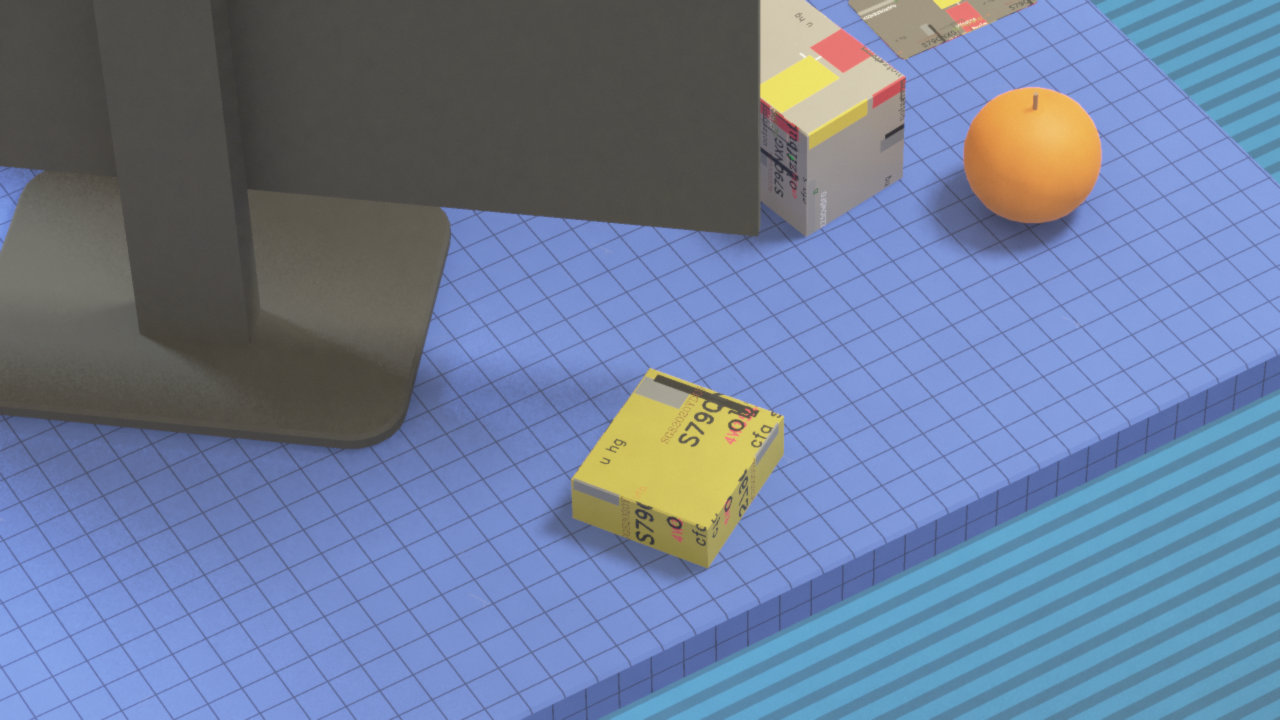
Input: Less than 3 meters between the lens and the spot at (60, 111)? Return a boolean.
Output: True
Input: Checking: how far is the spot at (950, 382) from my camera right now, in m?
Output: About 2.22 meters
Input: What's the depth to the box seen at (678, 467), in m?
Output: About 2.15 meters
Input: Can you tell how far the spot at (140, 286) is from the camera, in m?
Output: About 2.21 meters
Input: Check whether the distance from the camera to the spot at (786, 377) exceeds 5 meters. Return a boolean.
Output: False
